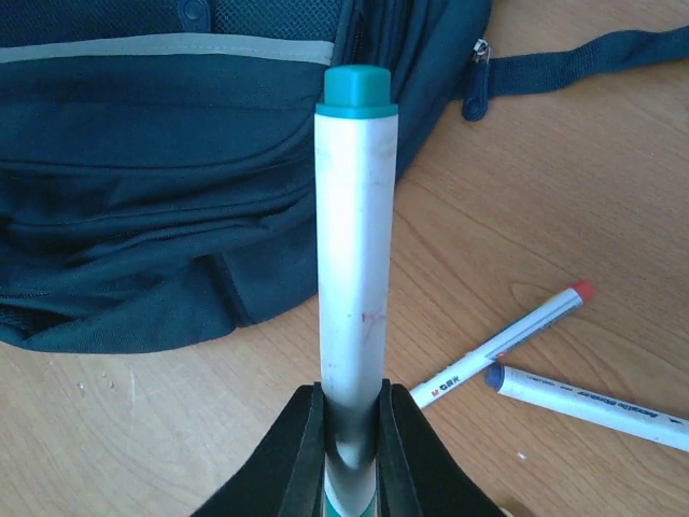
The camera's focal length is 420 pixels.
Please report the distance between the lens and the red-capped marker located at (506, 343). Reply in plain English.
From the viewpoint of this photo, the red-capped marker located at (506, 343) is 0.199 meters away.

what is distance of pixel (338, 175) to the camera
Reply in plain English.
The depth of pixel (338, 175) is 0.065 meters.

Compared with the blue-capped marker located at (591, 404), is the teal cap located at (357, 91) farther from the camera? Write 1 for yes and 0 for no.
0

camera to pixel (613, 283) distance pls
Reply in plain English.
Pixel (613, 283) has a depth from the camera of 0.203 meters.

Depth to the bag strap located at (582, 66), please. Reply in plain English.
The distance from the camera to the bag strap located at (582, 66) is 0.218 meters.

